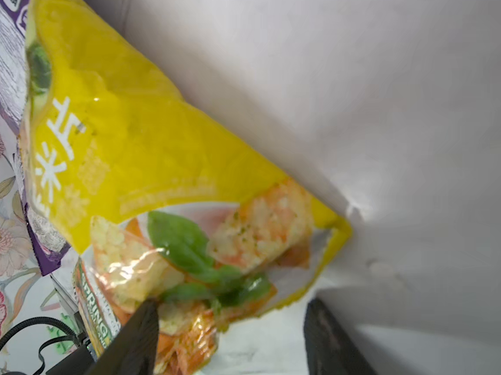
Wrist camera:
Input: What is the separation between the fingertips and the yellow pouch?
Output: The yellow pouch lies roughly 3.8 centimetres from the fingertips.
